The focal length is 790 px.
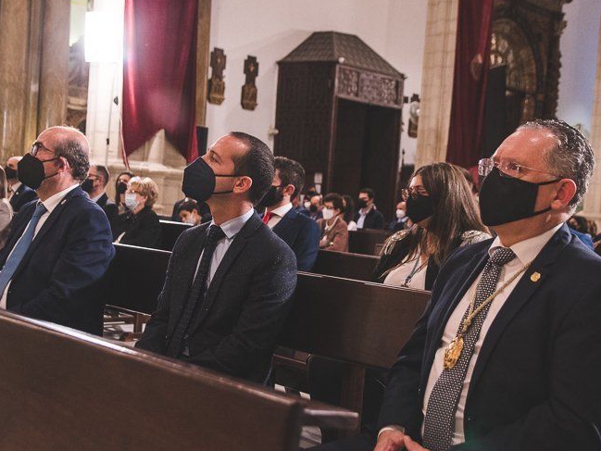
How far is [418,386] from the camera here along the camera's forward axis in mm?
2330

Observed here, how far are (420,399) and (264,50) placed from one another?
13446 mm

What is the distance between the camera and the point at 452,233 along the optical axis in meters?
3.59

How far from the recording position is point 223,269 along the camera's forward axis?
9.64 ft

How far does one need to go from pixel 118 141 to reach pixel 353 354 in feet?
23.2

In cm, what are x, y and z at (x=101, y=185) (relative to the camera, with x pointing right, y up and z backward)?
(-193, 39, -762)

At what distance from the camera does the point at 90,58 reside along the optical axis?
27.6 ft

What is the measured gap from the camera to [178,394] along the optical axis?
162 cm

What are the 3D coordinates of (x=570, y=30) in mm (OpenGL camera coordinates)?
(6859, 4956, -20106)

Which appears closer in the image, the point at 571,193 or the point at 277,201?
the point at 571,193

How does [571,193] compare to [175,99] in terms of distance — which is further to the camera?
[175,99]

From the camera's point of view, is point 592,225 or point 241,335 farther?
point 592,225

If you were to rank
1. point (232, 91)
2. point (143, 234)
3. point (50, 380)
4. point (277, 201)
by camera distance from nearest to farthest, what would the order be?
point (50, 380), point (277, 201), point (143, 234), point (232, 91)

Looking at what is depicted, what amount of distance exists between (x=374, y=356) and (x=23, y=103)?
10.1 meters

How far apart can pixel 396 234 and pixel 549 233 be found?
1712 millimetres

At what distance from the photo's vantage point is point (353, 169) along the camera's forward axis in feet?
55.3

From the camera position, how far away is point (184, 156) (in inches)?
410

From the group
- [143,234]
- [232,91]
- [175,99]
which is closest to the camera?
[143,234]

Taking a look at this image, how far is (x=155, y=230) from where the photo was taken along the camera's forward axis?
6546mm

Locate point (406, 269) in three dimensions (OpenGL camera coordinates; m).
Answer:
(0.50, -0.21, -3.76)

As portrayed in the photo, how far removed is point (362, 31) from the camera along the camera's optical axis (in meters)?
16.9

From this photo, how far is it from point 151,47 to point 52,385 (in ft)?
26.2

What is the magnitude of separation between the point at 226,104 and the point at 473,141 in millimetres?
5239
